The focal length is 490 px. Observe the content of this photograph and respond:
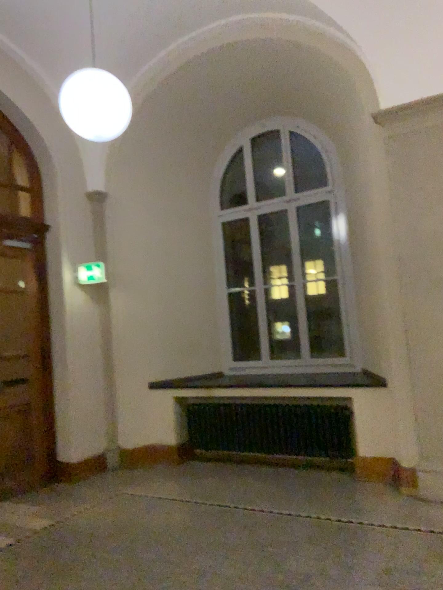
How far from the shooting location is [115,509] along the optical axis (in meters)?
4.18

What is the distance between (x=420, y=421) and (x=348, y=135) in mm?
2575

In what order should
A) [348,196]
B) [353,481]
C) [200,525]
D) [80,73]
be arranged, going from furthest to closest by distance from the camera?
[348,196], [353,481], [200,525], [80,73]

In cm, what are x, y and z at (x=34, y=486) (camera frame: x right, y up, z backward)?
(-184, -196, -489)

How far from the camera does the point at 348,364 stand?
4.96m

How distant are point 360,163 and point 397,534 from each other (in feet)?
10.0

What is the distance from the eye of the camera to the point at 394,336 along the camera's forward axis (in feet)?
13.8

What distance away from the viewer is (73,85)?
11.1 ft

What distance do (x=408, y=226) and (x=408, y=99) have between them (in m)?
1.08

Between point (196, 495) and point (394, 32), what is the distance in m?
4.30

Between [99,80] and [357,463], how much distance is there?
3.99 metres

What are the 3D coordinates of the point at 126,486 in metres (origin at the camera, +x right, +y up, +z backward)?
(-0.90, -1.89, -4.73)

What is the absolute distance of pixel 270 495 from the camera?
13.8 feet

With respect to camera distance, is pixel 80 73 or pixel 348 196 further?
pixel 348 196

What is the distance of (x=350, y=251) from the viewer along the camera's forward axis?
16.1 feet

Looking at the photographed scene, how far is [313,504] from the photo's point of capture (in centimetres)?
396

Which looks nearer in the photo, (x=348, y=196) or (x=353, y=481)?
(x=353, y=481)

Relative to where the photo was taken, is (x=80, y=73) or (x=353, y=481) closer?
(x=80, y=73)

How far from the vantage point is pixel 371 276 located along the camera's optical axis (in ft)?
15.0

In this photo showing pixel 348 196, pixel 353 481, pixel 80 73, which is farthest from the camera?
pixel 348 196

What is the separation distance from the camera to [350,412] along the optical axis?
15.8ft

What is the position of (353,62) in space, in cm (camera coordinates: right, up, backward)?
(117, 200, -436)

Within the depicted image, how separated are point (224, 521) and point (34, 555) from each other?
1364 mm
